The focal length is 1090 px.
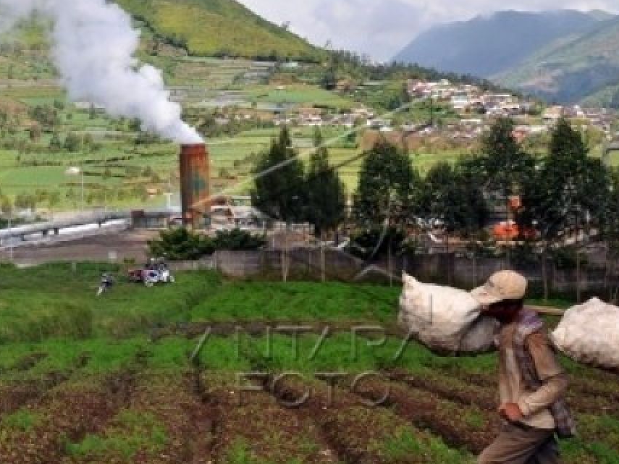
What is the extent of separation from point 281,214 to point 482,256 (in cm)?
1573

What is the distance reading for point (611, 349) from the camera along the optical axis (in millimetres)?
10575

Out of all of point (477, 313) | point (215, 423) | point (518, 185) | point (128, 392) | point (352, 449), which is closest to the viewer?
point (477, 313)

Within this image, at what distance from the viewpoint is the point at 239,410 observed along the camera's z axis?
62.3 feet

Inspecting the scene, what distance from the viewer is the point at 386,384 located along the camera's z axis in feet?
75.0

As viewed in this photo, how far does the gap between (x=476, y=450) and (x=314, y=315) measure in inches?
1249

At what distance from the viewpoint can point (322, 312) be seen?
1875 inches

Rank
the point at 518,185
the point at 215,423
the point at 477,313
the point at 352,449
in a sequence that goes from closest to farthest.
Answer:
the point at 477,313, the point at 352,449, the point at 215,423, the point at 518,185

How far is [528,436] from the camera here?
10.0 m

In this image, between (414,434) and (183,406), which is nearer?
(414,434)

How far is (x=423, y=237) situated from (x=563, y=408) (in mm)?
62087

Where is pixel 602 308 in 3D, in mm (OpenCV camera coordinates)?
(2945, 764, 10902)

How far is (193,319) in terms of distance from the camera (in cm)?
4528

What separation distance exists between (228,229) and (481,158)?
18.6m

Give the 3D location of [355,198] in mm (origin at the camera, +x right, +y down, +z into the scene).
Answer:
(2855, -2050, 66990)

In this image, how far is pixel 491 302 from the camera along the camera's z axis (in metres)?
10.1

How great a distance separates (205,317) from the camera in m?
45.9

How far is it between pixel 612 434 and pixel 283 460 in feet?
15.8

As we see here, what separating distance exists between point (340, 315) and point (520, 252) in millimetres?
19190

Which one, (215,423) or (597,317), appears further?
(215,423)

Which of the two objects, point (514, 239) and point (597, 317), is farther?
point (514, 239)

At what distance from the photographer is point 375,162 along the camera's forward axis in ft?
214

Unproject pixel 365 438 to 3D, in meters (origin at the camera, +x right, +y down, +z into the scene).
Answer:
(0.79, 2.93, 15.38)
